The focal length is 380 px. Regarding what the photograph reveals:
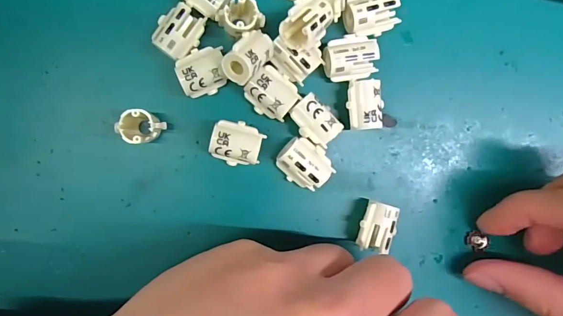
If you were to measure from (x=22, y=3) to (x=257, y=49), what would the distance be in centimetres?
23.2

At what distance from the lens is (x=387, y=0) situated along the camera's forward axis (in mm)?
168

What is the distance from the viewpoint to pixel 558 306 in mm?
167

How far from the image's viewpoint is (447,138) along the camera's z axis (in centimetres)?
19.1

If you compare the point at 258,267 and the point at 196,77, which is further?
the point at 196,77

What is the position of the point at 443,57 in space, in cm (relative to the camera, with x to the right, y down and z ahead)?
(7.6, -4.8, 18.8)

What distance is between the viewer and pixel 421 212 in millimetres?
191

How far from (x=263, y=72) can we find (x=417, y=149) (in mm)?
83

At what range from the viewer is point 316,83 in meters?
0.178

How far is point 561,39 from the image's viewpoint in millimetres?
197

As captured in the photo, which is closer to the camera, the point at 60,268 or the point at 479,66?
the point at 60,268

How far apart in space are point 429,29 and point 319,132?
0.248ft

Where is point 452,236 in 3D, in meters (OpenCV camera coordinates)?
(0.081, 0.037, 0.195)

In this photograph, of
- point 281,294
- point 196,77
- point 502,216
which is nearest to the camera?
point 281,294

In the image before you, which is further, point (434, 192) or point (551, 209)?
point (434, 192)

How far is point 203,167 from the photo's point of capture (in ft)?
0.563

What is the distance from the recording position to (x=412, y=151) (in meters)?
0.189

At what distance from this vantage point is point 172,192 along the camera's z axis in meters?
0.170

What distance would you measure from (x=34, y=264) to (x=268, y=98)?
0.437 feet

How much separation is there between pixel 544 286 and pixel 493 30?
11.6 cm

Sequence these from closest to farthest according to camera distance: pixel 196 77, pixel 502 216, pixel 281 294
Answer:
pixel 281 294
pixel 196 77
pixel 502 216

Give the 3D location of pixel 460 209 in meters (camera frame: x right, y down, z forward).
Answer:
(0.085, 0.025, 0.195)

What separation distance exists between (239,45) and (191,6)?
2.9 centimetres
